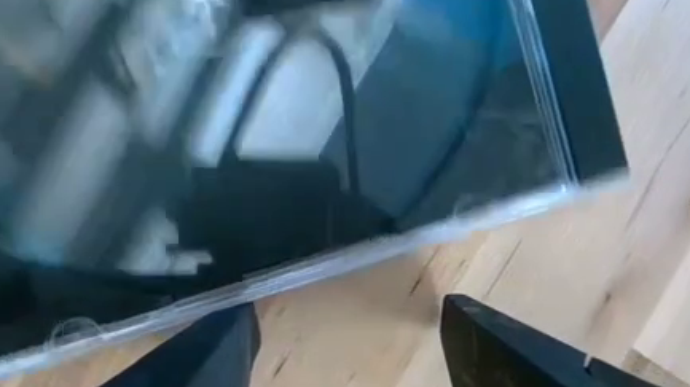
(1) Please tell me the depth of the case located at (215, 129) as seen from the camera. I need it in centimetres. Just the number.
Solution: 9.7
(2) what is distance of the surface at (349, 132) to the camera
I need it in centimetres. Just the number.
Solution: 10.1
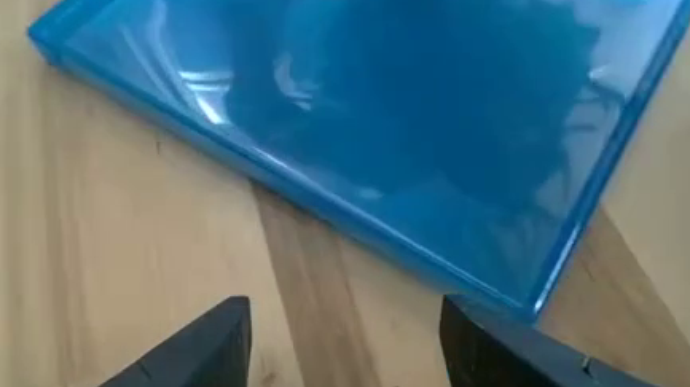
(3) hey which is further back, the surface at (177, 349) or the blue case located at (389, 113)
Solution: blue case located at (389, 113)
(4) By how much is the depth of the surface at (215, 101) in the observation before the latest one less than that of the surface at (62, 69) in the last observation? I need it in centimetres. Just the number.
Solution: 6.9
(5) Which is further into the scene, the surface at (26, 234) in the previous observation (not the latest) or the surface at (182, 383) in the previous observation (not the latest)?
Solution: surface at (26, 234) in the previous observation (not the latest)
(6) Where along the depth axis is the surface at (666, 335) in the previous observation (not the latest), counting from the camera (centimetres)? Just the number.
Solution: 10.9
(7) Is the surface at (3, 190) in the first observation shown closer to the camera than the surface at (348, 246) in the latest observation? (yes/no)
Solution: Yes
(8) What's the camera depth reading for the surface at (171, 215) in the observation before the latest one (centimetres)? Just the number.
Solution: 9.5
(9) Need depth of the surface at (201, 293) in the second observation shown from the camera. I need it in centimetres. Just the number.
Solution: 12.6
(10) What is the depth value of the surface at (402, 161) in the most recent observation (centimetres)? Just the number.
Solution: 14.5
